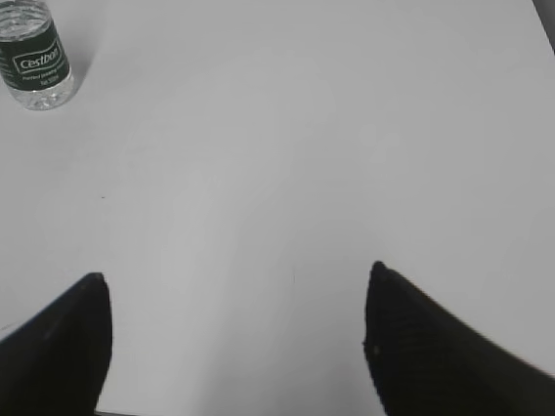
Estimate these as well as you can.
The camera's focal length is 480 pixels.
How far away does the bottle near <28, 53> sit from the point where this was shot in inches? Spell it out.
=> sixteen inches
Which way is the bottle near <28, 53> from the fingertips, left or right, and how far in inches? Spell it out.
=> left seven inches
